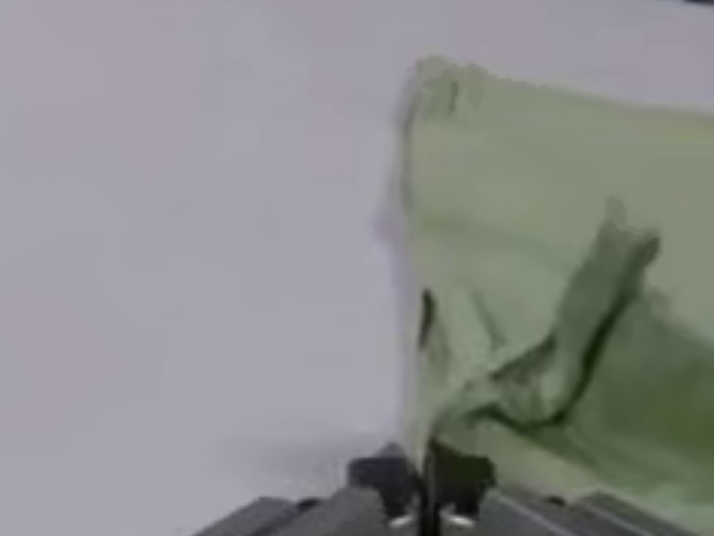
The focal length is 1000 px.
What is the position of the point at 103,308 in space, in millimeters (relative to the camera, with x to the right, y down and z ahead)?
(-83, 13, 326)

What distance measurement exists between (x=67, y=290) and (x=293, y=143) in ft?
0.45

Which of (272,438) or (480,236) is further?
(480,236)

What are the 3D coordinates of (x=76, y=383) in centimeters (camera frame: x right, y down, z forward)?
(-8.3, 3.4, 29.7)

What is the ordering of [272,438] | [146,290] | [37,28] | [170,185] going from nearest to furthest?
[272,438], [146,290], [170,185], [37,28]

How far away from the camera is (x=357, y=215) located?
0.39 m

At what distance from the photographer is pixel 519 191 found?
41.6cm

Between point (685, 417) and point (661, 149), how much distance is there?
203 millimetres

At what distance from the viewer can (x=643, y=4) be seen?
0.63m

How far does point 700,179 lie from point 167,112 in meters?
0.24

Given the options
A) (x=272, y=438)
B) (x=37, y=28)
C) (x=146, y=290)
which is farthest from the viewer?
(x=37, y=28)

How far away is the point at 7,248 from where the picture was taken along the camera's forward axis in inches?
13.55

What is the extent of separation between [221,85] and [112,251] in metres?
0.14

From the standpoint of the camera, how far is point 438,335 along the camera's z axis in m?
0.33

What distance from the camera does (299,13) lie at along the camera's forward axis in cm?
54.6

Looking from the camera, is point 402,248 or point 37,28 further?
point 37,28

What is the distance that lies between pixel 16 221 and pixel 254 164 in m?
0.10

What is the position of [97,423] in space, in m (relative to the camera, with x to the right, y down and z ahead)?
(-0.074, 0.044, 0.286)

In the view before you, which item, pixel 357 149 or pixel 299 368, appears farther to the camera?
pixel 357 149

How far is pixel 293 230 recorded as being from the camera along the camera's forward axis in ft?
1.24

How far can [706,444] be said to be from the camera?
0.979ft

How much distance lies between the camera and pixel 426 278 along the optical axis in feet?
1.17

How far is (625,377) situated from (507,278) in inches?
2.93
